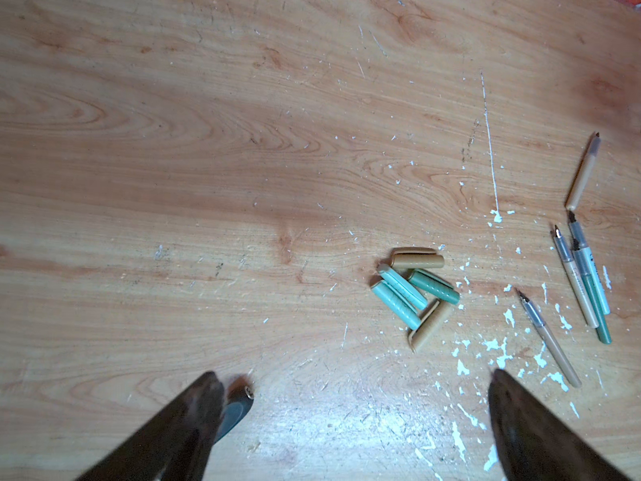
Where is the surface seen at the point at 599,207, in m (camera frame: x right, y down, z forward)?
(0.376, -0.041, 0.321)

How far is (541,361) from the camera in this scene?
286 mm

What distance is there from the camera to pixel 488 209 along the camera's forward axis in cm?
29.7

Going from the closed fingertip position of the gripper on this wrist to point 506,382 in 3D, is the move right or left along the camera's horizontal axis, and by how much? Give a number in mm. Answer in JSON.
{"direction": "right", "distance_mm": 50}

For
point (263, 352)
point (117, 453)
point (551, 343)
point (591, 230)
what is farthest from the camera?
point (591, 230)

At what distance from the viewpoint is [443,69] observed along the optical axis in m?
0.31

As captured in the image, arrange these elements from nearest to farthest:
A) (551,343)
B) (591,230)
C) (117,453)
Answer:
(117,453) < (551,343) < (591,230)

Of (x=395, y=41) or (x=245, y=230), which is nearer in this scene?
(x=245, y=230)

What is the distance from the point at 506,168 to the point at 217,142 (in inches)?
12.91

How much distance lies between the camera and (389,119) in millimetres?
292

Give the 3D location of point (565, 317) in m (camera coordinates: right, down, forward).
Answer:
(0.295, 0.087, 0.296)

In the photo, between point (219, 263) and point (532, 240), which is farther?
point (532, 240)

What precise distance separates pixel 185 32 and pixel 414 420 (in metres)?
0.42

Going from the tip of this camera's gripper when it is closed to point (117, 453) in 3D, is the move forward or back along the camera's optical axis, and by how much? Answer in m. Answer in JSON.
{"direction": "back", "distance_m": 0.026}

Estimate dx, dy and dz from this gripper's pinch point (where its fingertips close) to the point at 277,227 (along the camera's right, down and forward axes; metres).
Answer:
(-0.049, -0.060, 0.169)

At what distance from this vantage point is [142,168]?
0.25 m

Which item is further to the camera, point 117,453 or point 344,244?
point 344,244

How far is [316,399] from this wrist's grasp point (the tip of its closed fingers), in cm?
18.0

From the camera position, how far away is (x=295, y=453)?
0.25 m

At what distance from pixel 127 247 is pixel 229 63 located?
0.19 m

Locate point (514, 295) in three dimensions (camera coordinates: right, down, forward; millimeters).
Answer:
(225, 59, 290)

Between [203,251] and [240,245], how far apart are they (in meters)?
0.03

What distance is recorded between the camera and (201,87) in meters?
0.27

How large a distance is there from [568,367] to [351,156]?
33.0 cm

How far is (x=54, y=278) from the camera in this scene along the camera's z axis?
0.24 meters

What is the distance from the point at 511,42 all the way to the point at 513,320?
0.34m

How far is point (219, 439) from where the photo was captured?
22.3 centimetres
